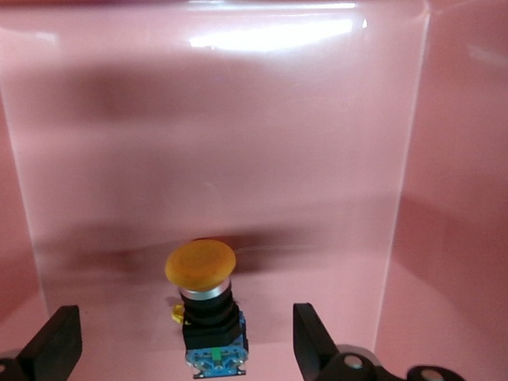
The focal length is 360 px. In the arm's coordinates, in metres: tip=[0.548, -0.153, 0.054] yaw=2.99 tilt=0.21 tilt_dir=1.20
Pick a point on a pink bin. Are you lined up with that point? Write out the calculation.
Pink bin: pixel (210, 124)
Going straight down, the gripper lands at: (192, 278)
Gap right in the picture ≈ 0.009 m
Gap up in the picture ≈ 0.076 m
Picture right, in the arm's axes = (cos(yaw), sin(yaw)) = (cos(2.99), sin(2.99)) = (-0.989, 0.151)
Picture up, in the arm's axes = (-sin(yaw), cos(yaw)) = (-0.151, -0.989)
Move = gap right · picture right + gap up · picture up = 0.009 · (-0.989, 0.151) + 0.076 · (-0.151, -0.989) = (-0.020, -0.074) m
Goal = tip + move = (0.548, -0.153) + (-0.020, -0.074) = (0.528, -0.227) m
Distance to move = √((-0.020)² + (-0.074)²) = 0.077 m
Lined up (within 0.02 m)? 0.077 ≥ 0.02, so no
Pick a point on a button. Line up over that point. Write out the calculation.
Button: pixel (205, 317)
Going straight down, the gripper lands at: (192, 278)
Gap right in the picture ≈ 0.007 m
Gap up in the picture ≈ -0.025 m
Picture right, in the arm's axes = (cos(yaw), sin(yaw)) = (cos(2.99), sin(2.99)) = (-0.989, 0.151)
Picture up, in the arm's axes = (-sin(yaw), cos(yaw)) = (-0.151, -0.989)
Move = gap right · picture right + gap up · picture up = 0.007 · (-0.989, 0.151) + (-0.025) · (-0.151, -0.989) = (-0.003, 0.026) m
Goal = tip + move = (0.548, -0.153) + (-0.003, 0.026) = (0.545, -0.127) m
Distance to move = √((-0.003)² + 0.026²) = 0.026 m
Lined up before moving (within 0.02 m)? 0.026 ≥ 0.02, so no
